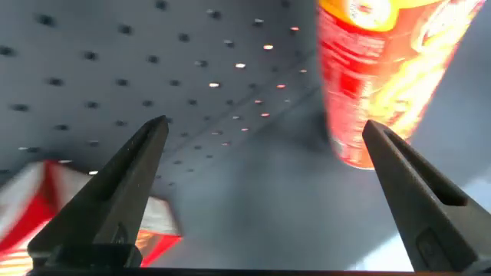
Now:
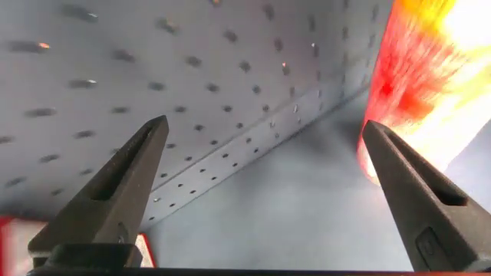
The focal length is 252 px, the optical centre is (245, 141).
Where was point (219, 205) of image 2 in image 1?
[214, 182]
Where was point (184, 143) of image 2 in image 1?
[180, 119]
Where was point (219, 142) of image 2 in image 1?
[212, 118]
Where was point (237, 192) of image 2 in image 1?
[231, 169]
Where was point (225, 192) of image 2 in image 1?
[220, 169]
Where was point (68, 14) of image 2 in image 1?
out of view
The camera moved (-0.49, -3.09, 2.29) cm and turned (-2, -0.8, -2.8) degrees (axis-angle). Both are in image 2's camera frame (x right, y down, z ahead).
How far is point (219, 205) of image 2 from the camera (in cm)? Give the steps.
In image 1: (214, 182)
Lens distortion: small
Corrected for the turn = (214, 182) rotated by (2, 0.8, 2.8) degrees = (216, 171)
Shift in y = 171 - 205 = -34 px
Pixels from centre = 171 - 141 = 30 px
Depth = (focal length * move down - pixels from centre * move ahead) / shift = (252 * (-3.09) - 30 * 2.29) / (-34) = (-778.68 - 68.7) / (-34) = -847.38 / (-34) = 24.9 cm
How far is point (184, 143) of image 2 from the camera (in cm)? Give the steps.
In image 1: (180, 119)
Lens distortion: small
Corrected for the turn = (180, 119) rotated by (2, 0.8, 2.8) degrees = (185, 107)
Shift in y = 107 - 143 = -36 px
Pixels from centre = 107 - 141 = -34 px
Depth = (focal length * move down - pixels from centre * move ahead) / shift = (252 * (-3.09) - (-34) * 2.29) / (-36) = (-778.68 - (-77.86)) / (-36) = -700.82 / (-36) = 19.5 cm
